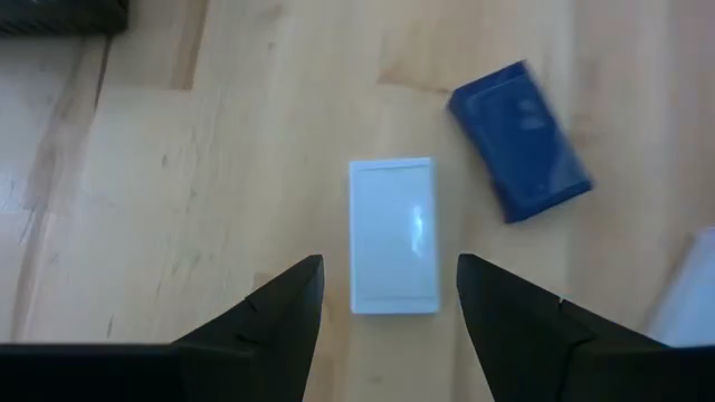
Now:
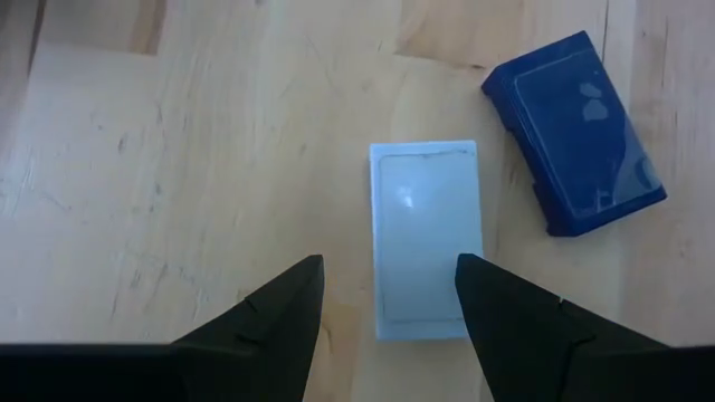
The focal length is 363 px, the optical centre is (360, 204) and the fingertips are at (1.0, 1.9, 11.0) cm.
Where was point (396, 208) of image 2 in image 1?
[368, 211]
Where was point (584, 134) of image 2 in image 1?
[525, 141]
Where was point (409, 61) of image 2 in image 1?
[388, 88]
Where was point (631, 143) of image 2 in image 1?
[562, 146]
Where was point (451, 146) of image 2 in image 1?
[412, 162]
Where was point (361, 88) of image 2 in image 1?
[350, 112]
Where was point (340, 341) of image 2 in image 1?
[337, 314]
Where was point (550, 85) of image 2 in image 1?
[496, 103]
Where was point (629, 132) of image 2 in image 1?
[559, 138]
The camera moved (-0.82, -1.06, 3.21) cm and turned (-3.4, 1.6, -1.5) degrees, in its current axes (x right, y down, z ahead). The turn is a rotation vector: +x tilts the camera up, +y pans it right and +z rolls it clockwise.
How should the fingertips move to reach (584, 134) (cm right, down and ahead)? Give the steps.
Match in image 1: (525, 141)
Lens distortion: small
With the camera's turn undone = (525, 141) rotated by (3.4, -1.6, 1.5) degrees = (517, 124)
Disparity in x = 517 - 584 = -67 px
Pixels from centre = 517 - 360 = 157 px
Depth = (focal length * move right - pixels from centre * move ahead) / disparity = (363 * (-0.82) - 157 * 3.21) / (-67) = (-297.66 - 503.97) / (-67) = -801.63 / (-67) = 12.0 cm
Right of the camera = (x - centre x) * depth / focal length = (584 - 360) * 12.0 / 363 = 7.4 cm
Down from the camera = (y - centre y) * depth / focal length = (134 - 204) * 12.0 / 363 = -2.3 cm
Offset = (right, down, depth) - fingertips = (7.4, -2.3, 12.0) - (1.0, 1.9, 11.0) = (6.4, -4.2, 1.0) cm
Is that point where the fingertips would close? no
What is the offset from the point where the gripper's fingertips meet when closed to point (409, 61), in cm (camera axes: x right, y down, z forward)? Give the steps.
Match in image 1: (388, 88)
Lens distortion: small
With the camera's turn undone = (388, 88) rotated by (3.4, -1.6, 1.5) degrees = (382, 65)
Disparity in x = 382 - 409 = -27 px
Pixels from centre = 382 - 360 = 22 px
Depth = (focal length * move right - pixels from centre * move ahead) / disparity = (363 * (-0.82) - 22 * 3.21) / (-27) = (-297.66 - 70.62) / (-27) = -368.28 / (-27) = 13.6 cm
Right of the camera = (x - centre x) * depth / focal length = (409 - 360) * 13.6 / 363 = 1.8 cm
Down from the camera = (y - centre y) * depth / focal length = (61 - 204) * 13.6 / 363 = -5.4 cm
Offset = (right, down, depth) - fingertips = (1.8, -5.4, 13.6) - (1.0, 1.9, 11.0) = (0.8, -7.3, 2.6) cm
Is that point where the fingertips would close? no
